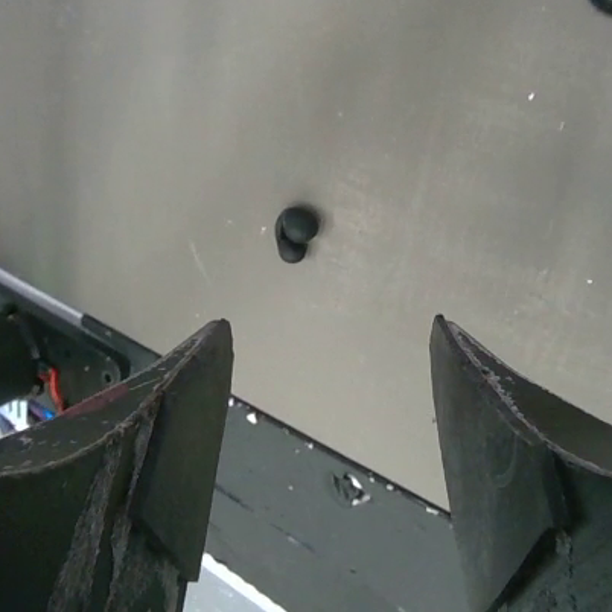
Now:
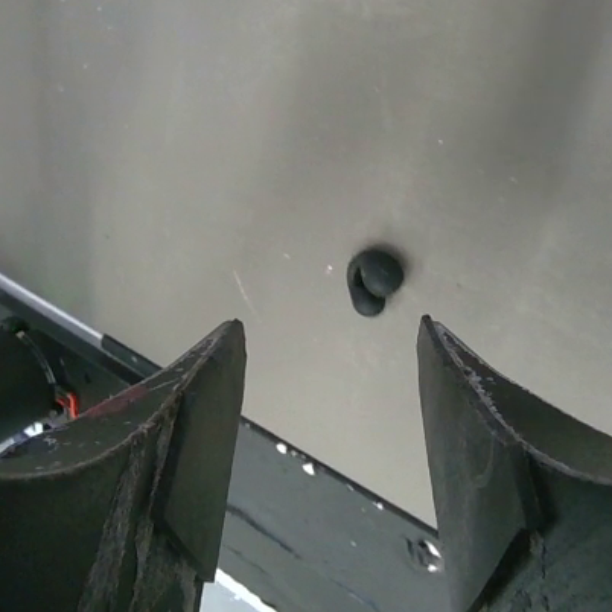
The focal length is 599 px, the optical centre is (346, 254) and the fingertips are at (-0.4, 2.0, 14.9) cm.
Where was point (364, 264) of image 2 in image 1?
[286, 217]
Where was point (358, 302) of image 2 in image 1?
[283, 251]
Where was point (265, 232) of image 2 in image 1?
[213, 203]
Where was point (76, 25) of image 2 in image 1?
[70, 46]
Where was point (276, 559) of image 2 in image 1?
[226, 513]
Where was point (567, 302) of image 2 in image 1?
[440, 236]
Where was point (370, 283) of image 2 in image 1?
[290, 232]
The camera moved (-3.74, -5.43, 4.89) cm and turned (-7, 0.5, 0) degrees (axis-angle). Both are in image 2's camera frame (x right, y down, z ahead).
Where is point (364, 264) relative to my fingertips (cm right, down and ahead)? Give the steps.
In image 1: (286, 217)
Lens distortion: small
With the camera's turn undone = (286, 217) rotated by (7, -0.5, 0) degrees = (280, 143)
Parallax in y = 143 − 264 = -121 px
Pixels from centre = 143 − 254 = -111 px
Depth = (focal length × move down − pixels from centre × move ahead) ÷ parallax = (599 × (-5.43) − (-111) × 4.89) ÷ (-121) = (-3252.57 − (-542.79)) ÷ (-121) = -2709.78 ÷ (-121) = 22.4 cm
Right of the camera = (x − centre x) × depth ÷ focal length = (364 − 346) × 22.4 ÷ 599 = 0.7 cm
Down from the camera = (y − centre y) × depth ÷ focal length = (264 − 254) × 22.4 ÷ 599 = 0.4 cm
From the fingertips = (right, down, depth) − fingertips = (0.7, 0.4, 22.4) − (-0.4, 2.0, 14.9) = (1.1, -1.6, 7.5) cm
Between the fingers? no
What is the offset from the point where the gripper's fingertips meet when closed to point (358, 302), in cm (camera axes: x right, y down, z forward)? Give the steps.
In image 1: (283, 251)
Lens distortion: small
With the camera's turn undone = (283, 251) rotated by (7, -0.5, 0) degrees = (277, 177)
Parallax in y = 177 − 302 = -125 px
Pixels from centre = 177 − 254 = -77 px
Depth = (focal length × move down − pixels from centre × move ahead) ÷ parallax = (599 × (-5.43) − (-77) × 4.89) ÷ (-125) = (-3252.57 − (-376.53)) ÷ (-125) = -2876.04 ÷ (-125) = 23.0 cm
Right of the camera = (x − centre x) × depth ÷ focal length = (358 − 346) × 23.0 ÷ 599 = 0.5 cm
Down from the camera = (y − centre y) × depth ÷ focal length = (302 − 254) × 23.0 ÷ 599 = 1.8 cm
From the fingertips = (right, down, depth) − fingertips = (0.5, 1.8, 23.0) − (-0.4, 2.0, 14.9) = (0.9, -0.2, 8.1) cm
Between the fingers? no
